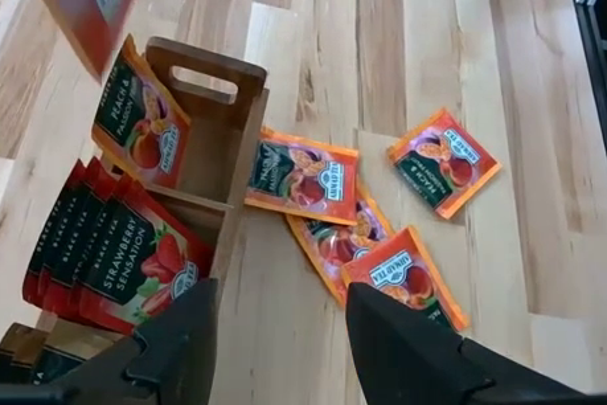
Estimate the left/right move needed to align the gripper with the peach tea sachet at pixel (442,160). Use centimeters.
13.1 cm to the right
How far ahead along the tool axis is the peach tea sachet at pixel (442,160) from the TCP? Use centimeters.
about 22.2 cm
